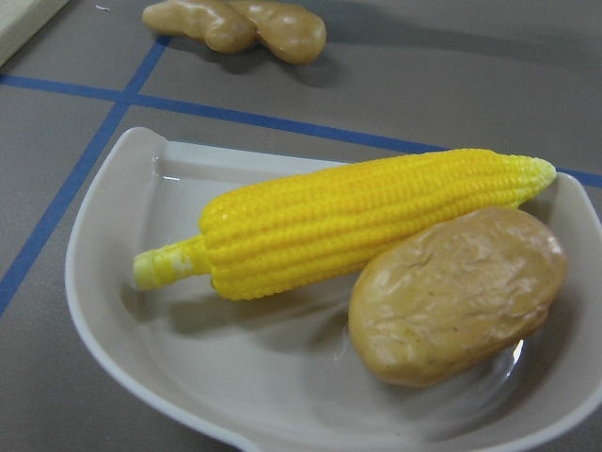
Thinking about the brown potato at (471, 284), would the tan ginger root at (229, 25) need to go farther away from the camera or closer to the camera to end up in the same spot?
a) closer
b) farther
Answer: a) closer
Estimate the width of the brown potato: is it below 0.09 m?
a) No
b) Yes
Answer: b) Yes
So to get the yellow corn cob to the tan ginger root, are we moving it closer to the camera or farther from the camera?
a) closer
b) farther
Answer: b) farther
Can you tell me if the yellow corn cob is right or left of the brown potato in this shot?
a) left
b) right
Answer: a) left
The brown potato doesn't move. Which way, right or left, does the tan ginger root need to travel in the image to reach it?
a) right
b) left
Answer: a) right
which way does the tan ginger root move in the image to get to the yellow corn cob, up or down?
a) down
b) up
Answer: a) down
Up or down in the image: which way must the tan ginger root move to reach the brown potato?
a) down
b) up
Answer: a) down
